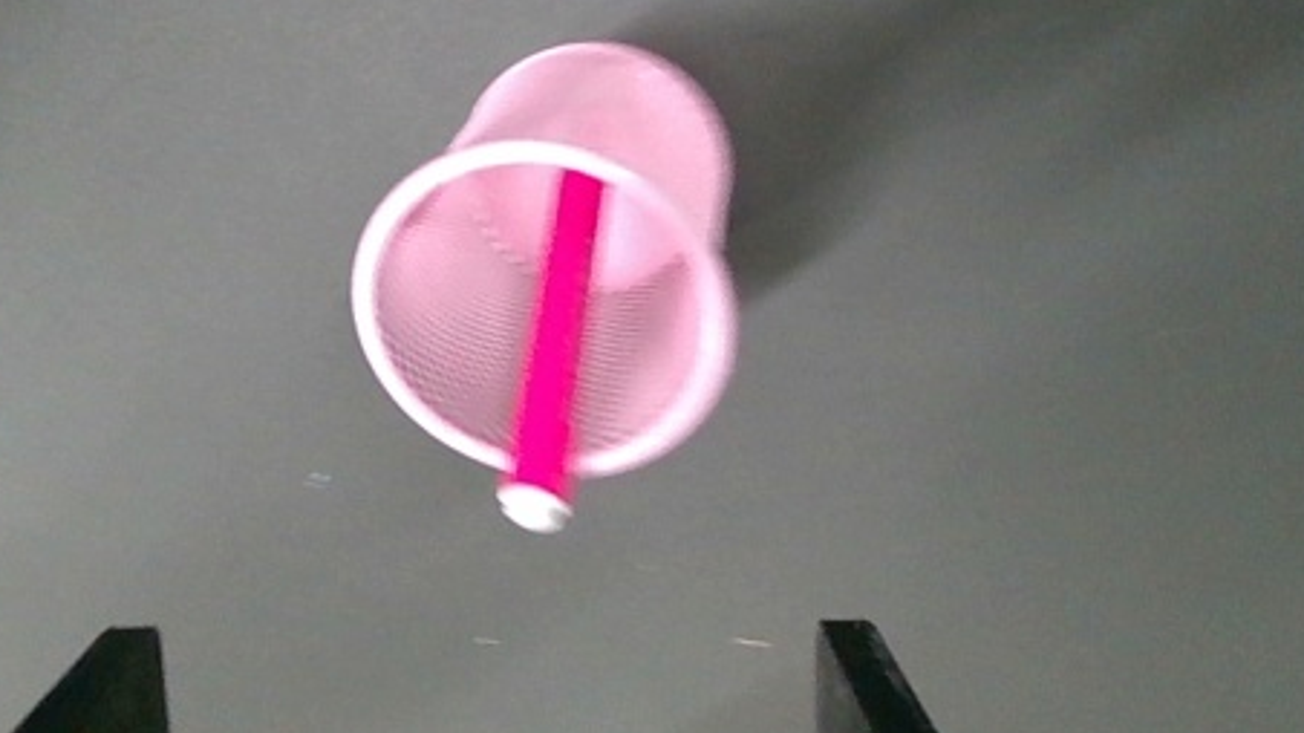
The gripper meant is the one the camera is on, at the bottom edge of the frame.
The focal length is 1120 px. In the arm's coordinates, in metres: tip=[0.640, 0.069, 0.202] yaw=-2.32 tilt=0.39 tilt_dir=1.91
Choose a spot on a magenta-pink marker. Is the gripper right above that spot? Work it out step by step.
Magenta-pink marker: pixel (558, 341)
Spot straight below the gripper: (653, 202)
Offset right in the picture ≈ -0.014 m
Offset up in the picture ≈ -0.005 m
Picture right, in the arm's axes = (cos(yaw), sin(yaw)) = (cos(-2.32), sin(-2.32)) = (-0.681, -0.732)
Picture up, in the arm's axes = (-sin(yaw), cos(yaw)) = (0.732, -0.681)
Move = offset right × picture right + offset up × picture up = -0.014 × (-0.681, -0.732) + (-0.005) × (0.732, -0.681) = (0.006, 0.014) m
Goal = tip + move = (0.640, 0.069) + (0.006, 0.014) = (0.646, 0.083) m
Distance to move = √(0.006² + 0.014²) = 0.015 m
Lined up (within 0.02 m)? 0.015 < 0.02, so yes
